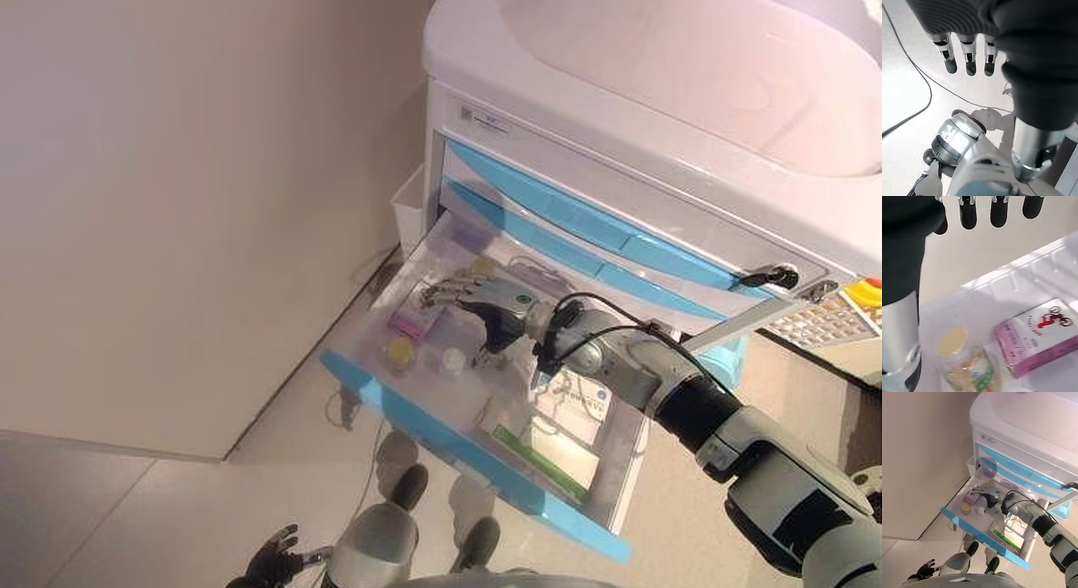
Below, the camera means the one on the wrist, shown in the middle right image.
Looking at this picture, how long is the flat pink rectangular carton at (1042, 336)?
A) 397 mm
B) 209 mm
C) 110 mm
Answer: C) 110 mm
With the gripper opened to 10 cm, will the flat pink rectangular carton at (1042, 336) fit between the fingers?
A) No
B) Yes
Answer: B) Yes
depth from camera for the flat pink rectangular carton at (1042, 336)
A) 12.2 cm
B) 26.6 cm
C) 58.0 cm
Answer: B) 26.6 cm
